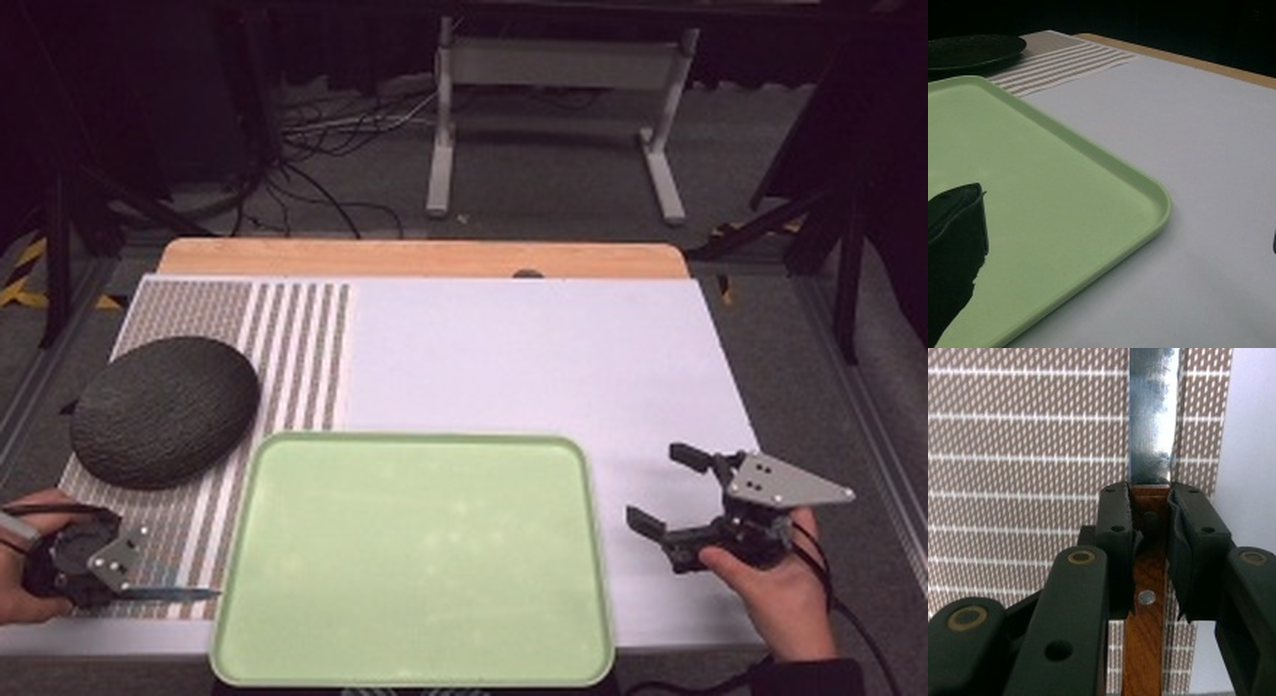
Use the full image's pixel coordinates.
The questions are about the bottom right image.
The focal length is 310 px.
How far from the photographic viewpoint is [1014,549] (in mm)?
114

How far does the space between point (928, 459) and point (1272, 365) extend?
0.11m

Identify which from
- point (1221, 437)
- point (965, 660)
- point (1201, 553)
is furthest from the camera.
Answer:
point (1221, 437)

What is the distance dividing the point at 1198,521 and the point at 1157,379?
43mm

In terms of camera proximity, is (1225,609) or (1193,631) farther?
(1193,631)

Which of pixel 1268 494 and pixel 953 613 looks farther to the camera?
pixel 1268 494

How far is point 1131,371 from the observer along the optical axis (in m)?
0.09

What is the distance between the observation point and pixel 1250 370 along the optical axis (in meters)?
0.09

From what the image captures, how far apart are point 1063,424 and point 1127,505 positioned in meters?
0.03

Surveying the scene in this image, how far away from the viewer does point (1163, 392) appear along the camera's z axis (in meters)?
0.09

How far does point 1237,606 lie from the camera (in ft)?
0.22

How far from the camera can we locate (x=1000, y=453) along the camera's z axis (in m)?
0.10

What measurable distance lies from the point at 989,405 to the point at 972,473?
0.02 meters

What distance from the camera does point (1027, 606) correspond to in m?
0.07

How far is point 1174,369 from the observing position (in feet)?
0.29

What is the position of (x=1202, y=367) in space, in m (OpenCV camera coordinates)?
(0.029, -0.044, 0.088)

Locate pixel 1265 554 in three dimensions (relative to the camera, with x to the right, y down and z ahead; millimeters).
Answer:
(39, 8, 72)
